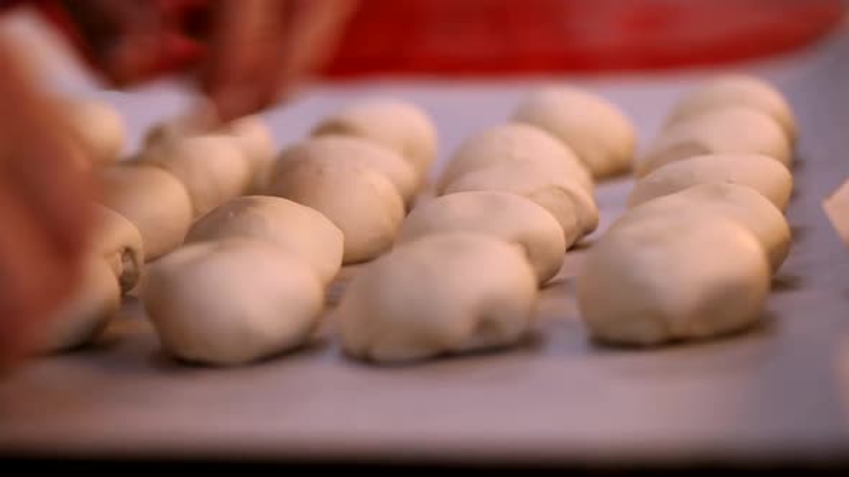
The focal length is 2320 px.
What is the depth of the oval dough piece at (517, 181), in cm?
74.8
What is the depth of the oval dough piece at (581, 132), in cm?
86.2
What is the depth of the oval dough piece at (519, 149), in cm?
80.5
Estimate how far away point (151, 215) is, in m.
0.768
